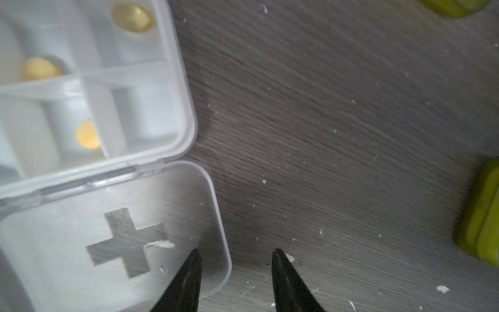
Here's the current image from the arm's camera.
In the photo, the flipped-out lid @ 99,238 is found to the left of the gripper.
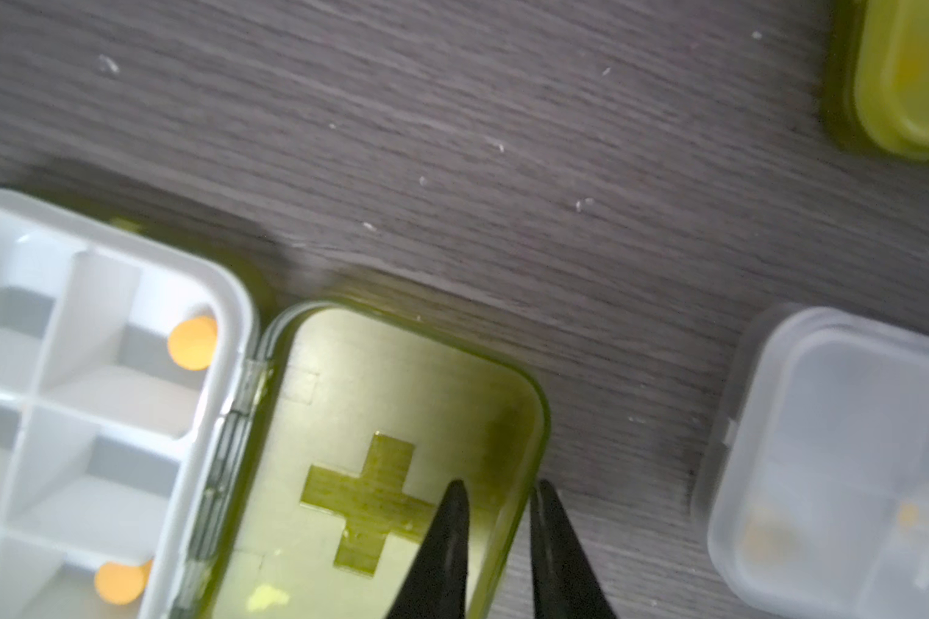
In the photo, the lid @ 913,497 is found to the right of the gripper.
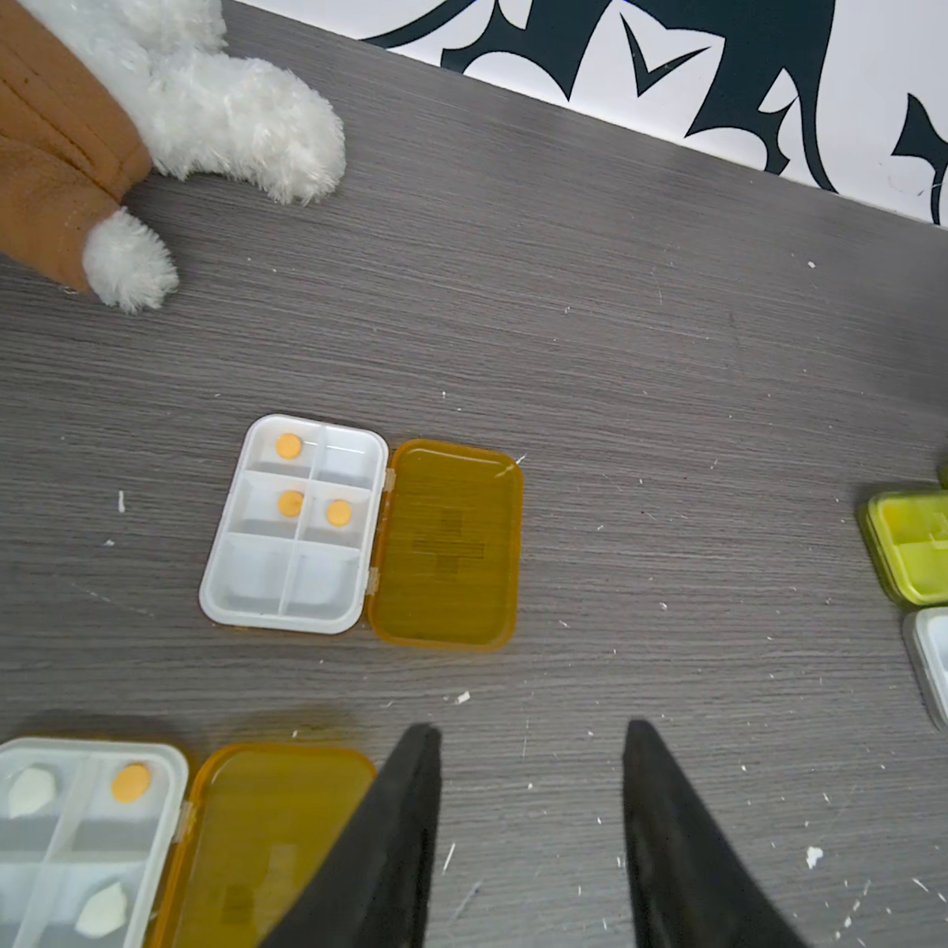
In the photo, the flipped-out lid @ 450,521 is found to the left of the gripper.
